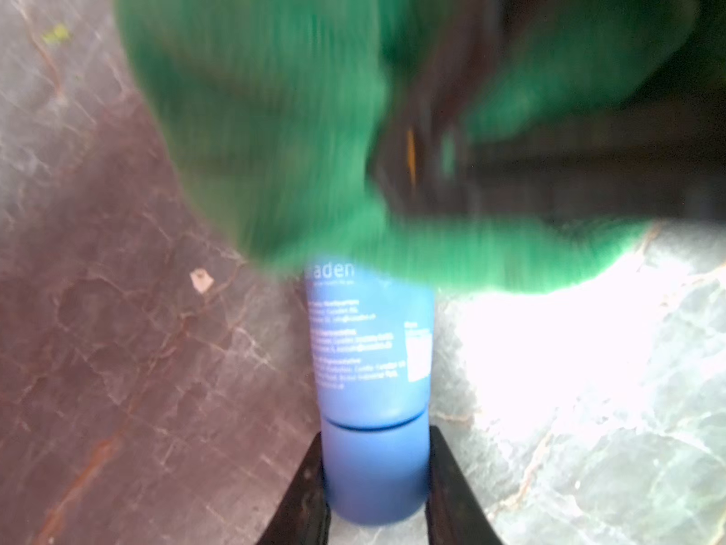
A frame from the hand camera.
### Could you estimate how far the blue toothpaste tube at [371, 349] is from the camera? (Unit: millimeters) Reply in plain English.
That's 70 millimeters.

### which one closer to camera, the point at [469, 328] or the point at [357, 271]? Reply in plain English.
The point at [357, 271] sits closer.

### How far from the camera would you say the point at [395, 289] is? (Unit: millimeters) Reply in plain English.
Looks like 72 millimeters.

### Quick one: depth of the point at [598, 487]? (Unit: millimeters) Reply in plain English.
I'd estimate 94 millimeters.

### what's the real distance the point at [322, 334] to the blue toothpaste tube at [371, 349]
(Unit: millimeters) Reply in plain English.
Best guess: 12 millimeters.

